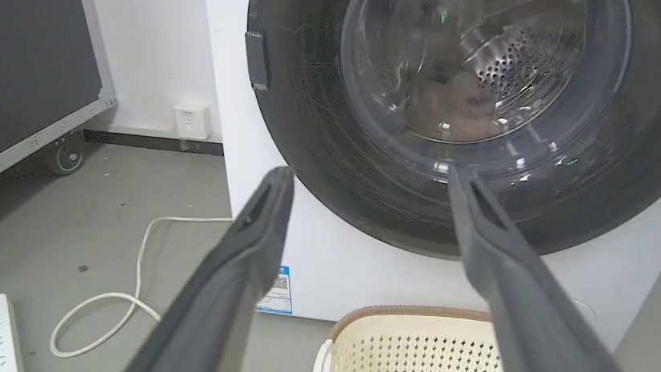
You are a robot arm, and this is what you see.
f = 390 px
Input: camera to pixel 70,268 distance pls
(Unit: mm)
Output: 853 millimetres
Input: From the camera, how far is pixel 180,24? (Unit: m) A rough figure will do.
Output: 1.05 metres
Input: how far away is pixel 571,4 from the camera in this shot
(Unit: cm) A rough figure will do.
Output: 38 centimetres
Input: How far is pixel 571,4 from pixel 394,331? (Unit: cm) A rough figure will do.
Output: 47 centimetres
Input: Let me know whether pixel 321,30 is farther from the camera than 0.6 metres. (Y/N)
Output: N
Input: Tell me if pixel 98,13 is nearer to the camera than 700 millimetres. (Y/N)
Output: N
